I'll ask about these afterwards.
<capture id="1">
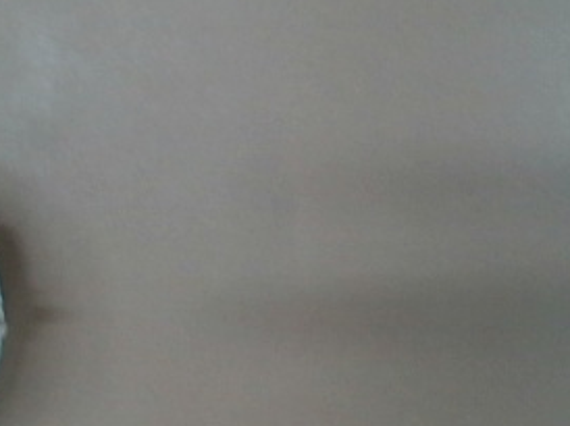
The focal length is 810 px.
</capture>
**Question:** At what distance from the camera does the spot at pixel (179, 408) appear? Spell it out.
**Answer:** Five hundred eighty-six millimetres

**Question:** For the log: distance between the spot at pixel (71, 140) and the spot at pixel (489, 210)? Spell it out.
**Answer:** Two hundred ninety-eight millimetres

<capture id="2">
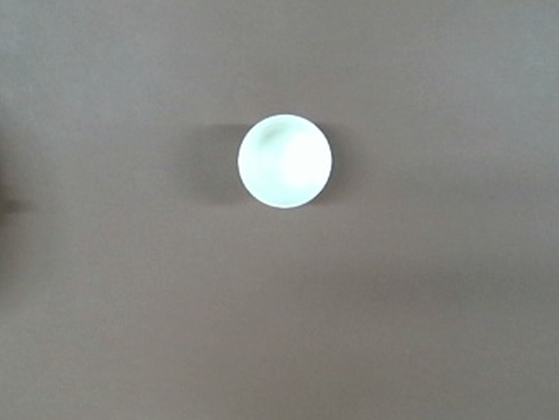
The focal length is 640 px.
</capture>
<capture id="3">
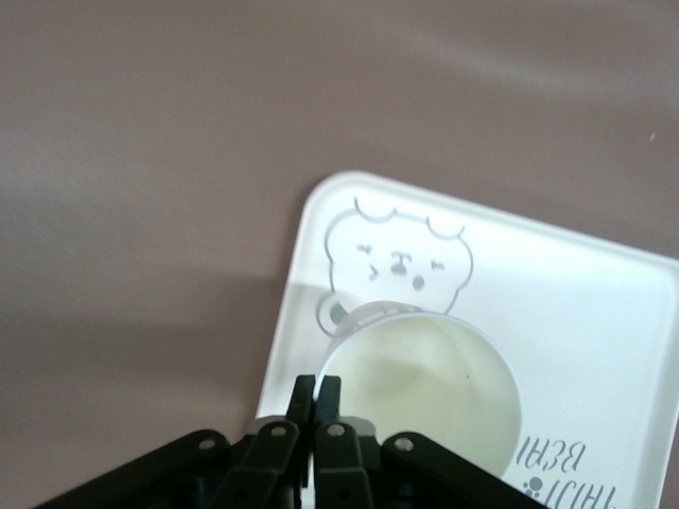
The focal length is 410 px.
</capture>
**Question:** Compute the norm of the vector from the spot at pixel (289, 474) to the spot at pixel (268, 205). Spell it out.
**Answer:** One hundred seventy-one millimetres

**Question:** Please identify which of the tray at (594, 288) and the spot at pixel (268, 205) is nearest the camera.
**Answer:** The spot at pixel (268, 205)

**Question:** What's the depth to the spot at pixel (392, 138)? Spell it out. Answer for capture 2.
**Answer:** Six hundred fourteen millimetres

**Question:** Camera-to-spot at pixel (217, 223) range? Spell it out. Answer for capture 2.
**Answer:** Six hundred fifteen millimetres

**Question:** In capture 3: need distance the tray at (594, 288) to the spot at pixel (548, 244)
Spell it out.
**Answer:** Fifty millimetres

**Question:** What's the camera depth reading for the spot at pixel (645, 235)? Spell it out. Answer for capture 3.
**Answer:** Three hundred five millimetres

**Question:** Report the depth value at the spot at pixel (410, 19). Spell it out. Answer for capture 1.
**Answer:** Five hundred sixty-eight millimetres

